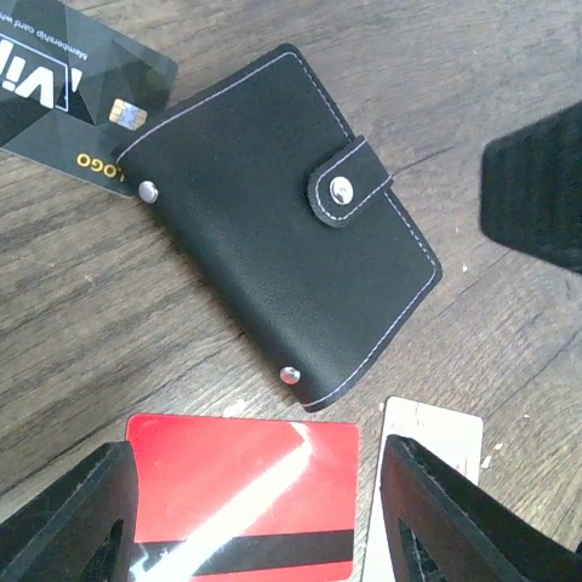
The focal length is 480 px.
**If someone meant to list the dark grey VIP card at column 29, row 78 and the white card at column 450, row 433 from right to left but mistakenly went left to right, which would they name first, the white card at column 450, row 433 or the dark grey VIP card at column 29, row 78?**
The dark grey VIP card

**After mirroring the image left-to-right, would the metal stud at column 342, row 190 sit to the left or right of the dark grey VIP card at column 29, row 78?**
Left

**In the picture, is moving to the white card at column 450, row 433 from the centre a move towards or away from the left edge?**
Away from

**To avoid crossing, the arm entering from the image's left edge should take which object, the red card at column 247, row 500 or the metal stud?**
The red card

